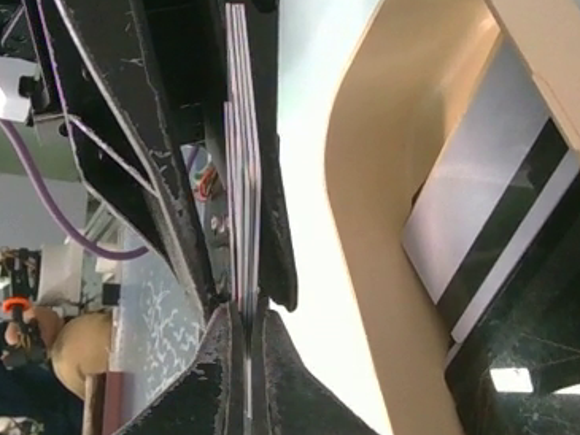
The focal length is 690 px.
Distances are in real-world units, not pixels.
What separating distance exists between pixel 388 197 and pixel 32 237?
6.539ft

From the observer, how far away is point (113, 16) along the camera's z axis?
15.9 cm

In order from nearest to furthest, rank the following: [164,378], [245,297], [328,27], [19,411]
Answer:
1. [245,297]
2. [328,27]
3. [164,378]
4. [19,411]

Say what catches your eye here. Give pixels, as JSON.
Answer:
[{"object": "pale card", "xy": [240, 130]}]

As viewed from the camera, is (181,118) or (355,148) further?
(355,148)

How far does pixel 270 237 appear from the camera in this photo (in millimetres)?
170

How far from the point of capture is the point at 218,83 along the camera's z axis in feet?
0.59

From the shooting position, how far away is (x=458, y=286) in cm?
22.2

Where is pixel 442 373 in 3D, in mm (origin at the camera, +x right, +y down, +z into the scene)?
(49, 51, 225)

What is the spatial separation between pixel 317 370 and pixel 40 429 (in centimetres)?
94.8

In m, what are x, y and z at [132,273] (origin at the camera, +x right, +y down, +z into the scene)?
(-0.193, 0.069, 0.827)

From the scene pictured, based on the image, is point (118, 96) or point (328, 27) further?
point (328, 27)

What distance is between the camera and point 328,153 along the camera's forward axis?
267 millimetres

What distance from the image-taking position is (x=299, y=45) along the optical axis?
0.42 meters

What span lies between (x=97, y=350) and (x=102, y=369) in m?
0.03

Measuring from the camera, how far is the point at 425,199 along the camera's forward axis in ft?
0.81

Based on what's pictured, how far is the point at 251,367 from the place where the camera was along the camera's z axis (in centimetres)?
10.6

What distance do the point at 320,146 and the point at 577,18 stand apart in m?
0.19
